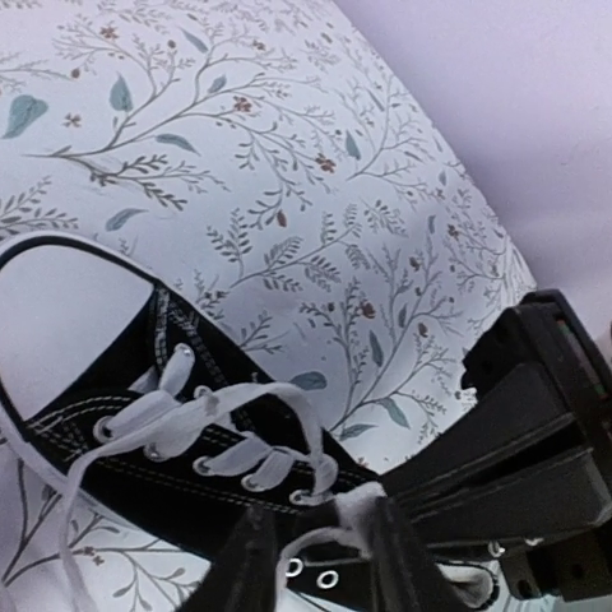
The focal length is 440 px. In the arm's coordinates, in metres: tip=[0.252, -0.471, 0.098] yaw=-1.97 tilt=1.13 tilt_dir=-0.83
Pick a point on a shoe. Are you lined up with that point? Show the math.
Shoe: at (58, 332)
Spot straight below the gripper: (212, 517)
Error right in the image ≈ -0.063 m
Error up in the image ≈ 0.048 m
Image right, in the arm's axes = (cos(yaw), sin(yaw)) = (cos(-1.97), sin(-1.97)) = (-0.389, -0.921)
Image up, in the arm's axes = (-sin(yaw), cos(yaw)) = (0.921, -0.389)
Move = error right × image right + error up × image up = -0.063 × (-0.389, -0.921) + 0.048 × (0.921, -0.389) = (0.069, 0.039) m
Target = tip + move = (0.252, -0.471) + (0.069, 0.039) = (0.321, -0.432) m
Distance to move = √(0.069² + 0.039²) = 0.079 m
Lined up (within 0.02 m)? 0.079 ≥ 0.02, so no
